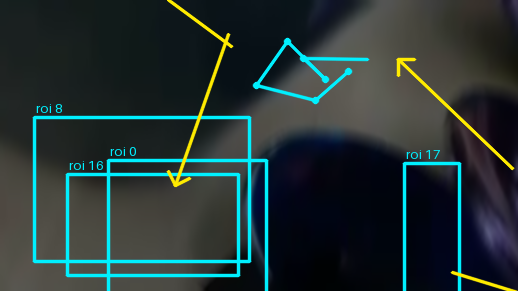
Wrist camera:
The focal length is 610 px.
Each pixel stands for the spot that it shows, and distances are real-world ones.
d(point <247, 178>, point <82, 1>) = 4 centimetres
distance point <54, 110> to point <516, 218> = 8 centimetres
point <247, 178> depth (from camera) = 11 centimetres
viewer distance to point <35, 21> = 11 centimetres
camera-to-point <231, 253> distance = 11 centimetres
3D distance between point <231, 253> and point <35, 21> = 5 centimetres
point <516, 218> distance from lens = 10 centimetres
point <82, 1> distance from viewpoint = 11 centimetres
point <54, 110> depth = 11 centimetres
